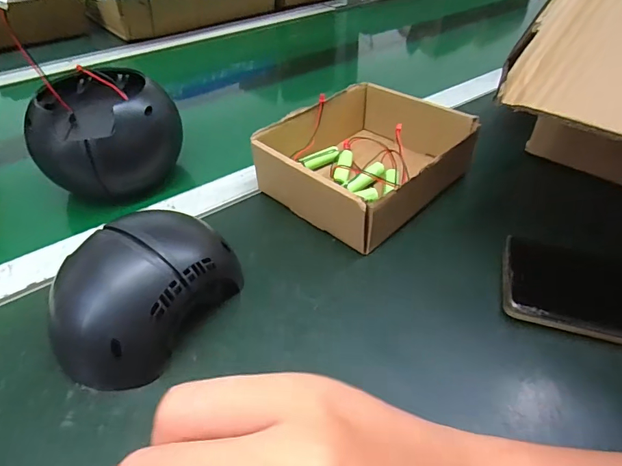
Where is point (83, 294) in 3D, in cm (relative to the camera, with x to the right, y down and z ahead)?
(-14.1, 3.8, 26.3)

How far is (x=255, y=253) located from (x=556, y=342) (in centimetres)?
22.6

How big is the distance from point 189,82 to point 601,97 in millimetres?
724

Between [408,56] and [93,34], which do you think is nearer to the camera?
[93,34]

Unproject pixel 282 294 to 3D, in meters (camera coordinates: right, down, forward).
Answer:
(-0.021, 0.046, 0.314)

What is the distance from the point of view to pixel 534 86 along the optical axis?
275 millimetres

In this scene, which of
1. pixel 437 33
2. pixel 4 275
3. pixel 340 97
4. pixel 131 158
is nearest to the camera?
pixel 4 275

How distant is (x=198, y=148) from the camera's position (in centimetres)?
90.9

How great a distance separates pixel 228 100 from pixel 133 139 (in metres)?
0.56

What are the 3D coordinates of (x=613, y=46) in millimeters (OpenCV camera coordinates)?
(195, -120, 274)

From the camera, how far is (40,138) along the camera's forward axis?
14.34 inches

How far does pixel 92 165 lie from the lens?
361 mm

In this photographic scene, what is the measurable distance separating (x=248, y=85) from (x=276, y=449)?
88.0cm

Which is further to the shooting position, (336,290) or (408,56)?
(408,56)

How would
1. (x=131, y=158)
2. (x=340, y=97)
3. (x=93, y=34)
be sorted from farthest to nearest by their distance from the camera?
(x=93, y=34)
(x=340, y=97)
(x=131, y=158)

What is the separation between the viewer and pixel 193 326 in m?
0.29

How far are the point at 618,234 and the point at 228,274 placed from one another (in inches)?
14.07

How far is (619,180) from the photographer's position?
38.8 cm

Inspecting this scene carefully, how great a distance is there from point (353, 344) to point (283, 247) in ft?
0.34

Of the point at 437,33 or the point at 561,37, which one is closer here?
the point at 561,37

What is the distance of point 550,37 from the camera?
0.945ft

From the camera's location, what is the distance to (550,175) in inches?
17.06

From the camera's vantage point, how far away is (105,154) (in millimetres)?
362
